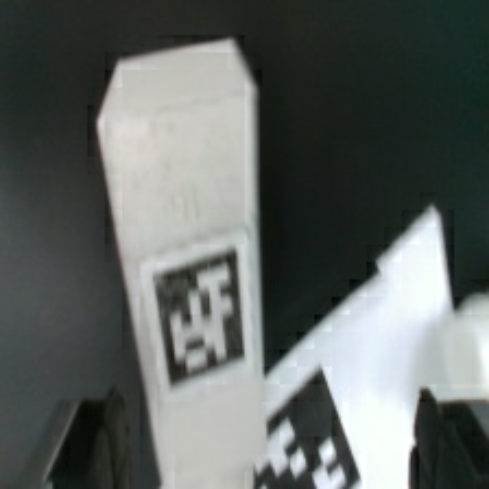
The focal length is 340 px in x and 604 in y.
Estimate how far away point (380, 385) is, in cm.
14.7
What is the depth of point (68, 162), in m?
0.097
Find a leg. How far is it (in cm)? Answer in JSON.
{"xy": [186, 219], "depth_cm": 7.7}
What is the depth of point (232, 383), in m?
0.093
